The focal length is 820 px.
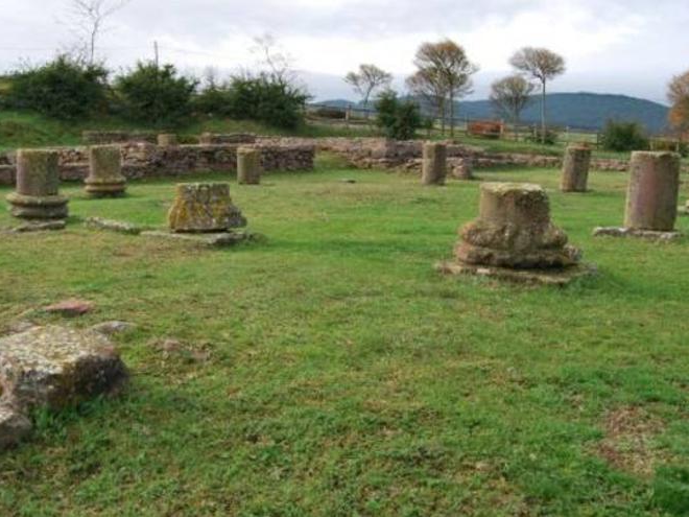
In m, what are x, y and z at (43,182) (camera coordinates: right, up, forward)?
(-4.71, 1.19, 12.65)

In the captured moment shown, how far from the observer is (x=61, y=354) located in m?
4.59

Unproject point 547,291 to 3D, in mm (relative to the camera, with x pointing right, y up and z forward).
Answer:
(1890, -311, 7673)

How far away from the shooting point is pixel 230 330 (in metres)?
6.12

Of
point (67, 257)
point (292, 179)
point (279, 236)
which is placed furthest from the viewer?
point (292, 179)

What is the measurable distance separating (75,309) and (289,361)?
2215 millimetres

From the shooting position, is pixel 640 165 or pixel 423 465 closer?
pixel 423 465

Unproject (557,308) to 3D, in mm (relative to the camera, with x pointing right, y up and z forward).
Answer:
(1831, -430, 7074)

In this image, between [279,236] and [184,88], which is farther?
[184,88]

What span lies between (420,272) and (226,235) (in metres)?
2.90

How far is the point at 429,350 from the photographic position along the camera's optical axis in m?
5.73

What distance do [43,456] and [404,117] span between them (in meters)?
34.8

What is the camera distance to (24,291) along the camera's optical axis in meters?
7.50

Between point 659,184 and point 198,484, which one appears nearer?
point 198,484

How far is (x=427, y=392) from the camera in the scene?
4.90m

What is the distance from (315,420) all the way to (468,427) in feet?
2.71

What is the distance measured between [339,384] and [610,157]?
30.6m

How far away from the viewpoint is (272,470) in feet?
13.1

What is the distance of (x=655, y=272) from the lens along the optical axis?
8.98 metres

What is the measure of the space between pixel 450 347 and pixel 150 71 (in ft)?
101

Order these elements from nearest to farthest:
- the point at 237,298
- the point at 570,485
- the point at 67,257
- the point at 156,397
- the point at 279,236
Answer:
the point at 570,485
the point at 156,397
the point at 237,298
the point at 67,257
the point at 279,236

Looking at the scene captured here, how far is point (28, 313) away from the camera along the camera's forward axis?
6.52 m

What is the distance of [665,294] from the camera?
7.83 metres
